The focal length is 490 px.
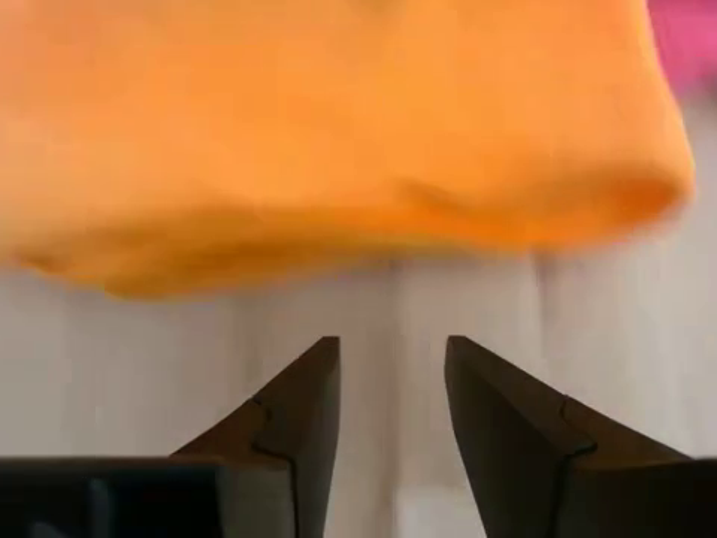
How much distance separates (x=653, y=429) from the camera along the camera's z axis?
15.0 cm

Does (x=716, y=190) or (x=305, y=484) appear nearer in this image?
(x=305, y=484)

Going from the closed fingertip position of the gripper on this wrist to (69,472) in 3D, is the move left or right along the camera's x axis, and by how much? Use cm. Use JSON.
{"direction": "left", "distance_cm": 3.1}

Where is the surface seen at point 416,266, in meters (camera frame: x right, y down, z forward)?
(0.017, -0.001, 0.147)

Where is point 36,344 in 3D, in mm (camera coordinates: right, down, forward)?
(-89, 21, 132)

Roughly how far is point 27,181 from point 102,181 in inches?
0.71

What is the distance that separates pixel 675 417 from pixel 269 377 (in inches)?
4.97

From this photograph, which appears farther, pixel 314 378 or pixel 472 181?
pixel 472 181

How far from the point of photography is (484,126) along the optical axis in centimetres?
13.8

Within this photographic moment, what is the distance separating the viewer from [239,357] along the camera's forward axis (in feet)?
0.453

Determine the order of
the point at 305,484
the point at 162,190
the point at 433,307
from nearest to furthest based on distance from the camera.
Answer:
1. the point at 305,484
2. the point at 162,190
3. the point at 433,307

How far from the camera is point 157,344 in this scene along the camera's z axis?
136 mm

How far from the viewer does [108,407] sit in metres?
0.133

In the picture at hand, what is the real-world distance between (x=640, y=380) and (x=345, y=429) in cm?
9.3

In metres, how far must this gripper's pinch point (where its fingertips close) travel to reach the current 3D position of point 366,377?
0.036

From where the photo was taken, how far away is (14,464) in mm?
35

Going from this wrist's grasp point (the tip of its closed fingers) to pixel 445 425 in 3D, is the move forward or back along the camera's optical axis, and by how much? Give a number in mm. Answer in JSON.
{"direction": "forward", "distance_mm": 34}

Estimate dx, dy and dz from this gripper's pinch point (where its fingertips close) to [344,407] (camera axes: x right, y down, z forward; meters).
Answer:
(-0.014, 0.021, 0.031)

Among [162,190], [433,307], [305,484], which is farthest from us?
[433,307]

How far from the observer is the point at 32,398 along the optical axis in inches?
5.15

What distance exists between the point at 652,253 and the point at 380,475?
11.1 cm

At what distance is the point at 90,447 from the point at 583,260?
0.507ft

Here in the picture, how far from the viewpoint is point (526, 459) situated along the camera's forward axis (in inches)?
2.73

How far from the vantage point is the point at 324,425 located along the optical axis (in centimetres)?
7.9

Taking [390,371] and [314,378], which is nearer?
[314,378]

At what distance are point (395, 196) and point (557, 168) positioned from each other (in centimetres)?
4.5

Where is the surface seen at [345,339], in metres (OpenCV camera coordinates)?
(-0.004, 0.021, 0.142)
